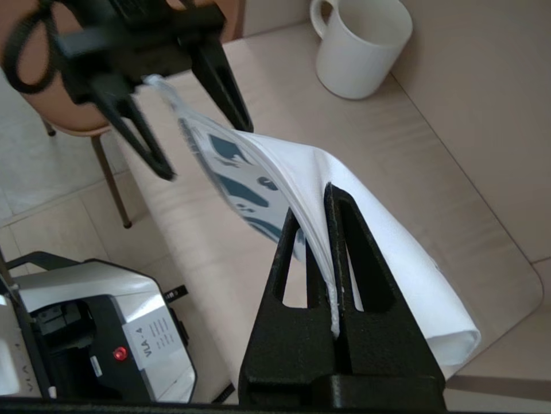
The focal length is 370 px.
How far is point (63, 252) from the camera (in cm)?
116.4
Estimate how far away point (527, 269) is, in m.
0.408
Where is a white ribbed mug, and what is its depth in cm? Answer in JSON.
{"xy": [347, 73], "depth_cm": 44.7}
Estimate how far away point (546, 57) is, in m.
0.340
